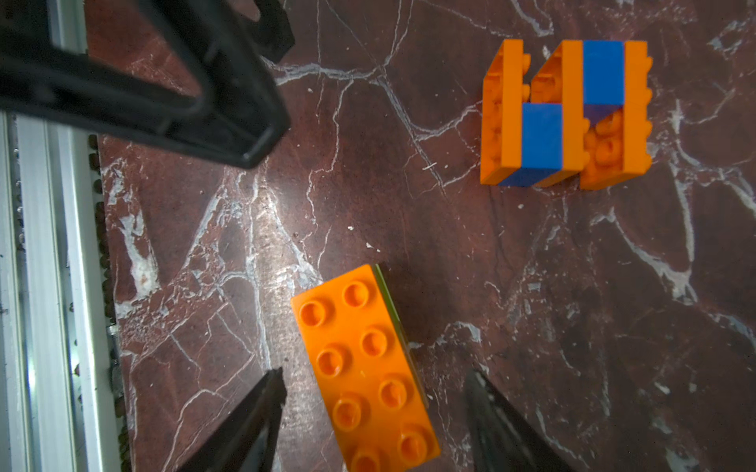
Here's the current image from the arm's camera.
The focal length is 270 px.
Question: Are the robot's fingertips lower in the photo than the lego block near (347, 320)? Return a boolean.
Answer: True

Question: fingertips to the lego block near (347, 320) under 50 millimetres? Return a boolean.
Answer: True

